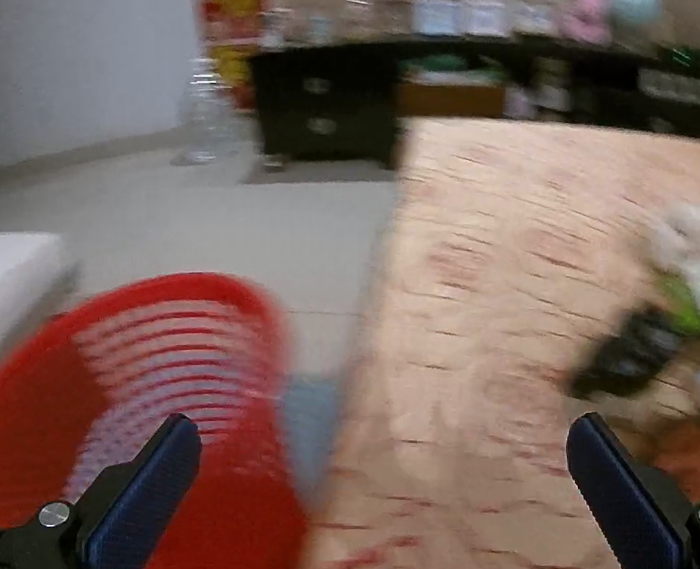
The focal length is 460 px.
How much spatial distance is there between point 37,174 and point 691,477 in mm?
3080

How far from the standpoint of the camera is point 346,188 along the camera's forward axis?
1.447 meters

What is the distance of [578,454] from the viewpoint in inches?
3.85

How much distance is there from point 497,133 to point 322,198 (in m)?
0.849

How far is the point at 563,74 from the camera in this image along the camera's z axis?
1320 mm

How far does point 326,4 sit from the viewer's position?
1600 millimetres

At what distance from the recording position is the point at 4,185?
2330mm

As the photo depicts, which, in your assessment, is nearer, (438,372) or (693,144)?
(438,372)

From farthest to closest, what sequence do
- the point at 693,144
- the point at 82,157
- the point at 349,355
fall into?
the point at 82,157
the point at 349,355
the point at 693,144

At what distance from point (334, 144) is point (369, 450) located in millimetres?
1383

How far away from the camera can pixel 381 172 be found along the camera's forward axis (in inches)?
59.88

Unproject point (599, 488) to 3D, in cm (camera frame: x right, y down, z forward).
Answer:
(5.5, 4.6, 8.5)

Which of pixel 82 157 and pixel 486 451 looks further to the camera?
pixel 82 157

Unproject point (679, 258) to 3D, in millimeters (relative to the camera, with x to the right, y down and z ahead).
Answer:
(269, -23, 309)

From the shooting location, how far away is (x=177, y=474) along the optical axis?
0.095 m

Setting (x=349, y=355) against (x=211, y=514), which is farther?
(x=349, y=355)

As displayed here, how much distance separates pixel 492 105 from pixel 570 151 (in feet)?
3.001

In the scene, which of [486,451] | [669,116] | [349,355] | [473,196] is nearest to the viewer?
[486,451]

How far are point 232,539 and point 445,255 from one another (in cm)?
27.5

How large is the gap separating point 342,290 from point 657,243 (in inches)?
30.04

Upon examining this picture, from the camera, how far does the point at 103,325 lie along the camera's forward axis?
0.291 meters

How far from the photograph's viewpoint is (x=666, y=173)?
0.483m

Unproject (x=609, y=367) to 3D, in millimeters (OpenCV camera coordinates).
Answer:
(146, 47, 228)
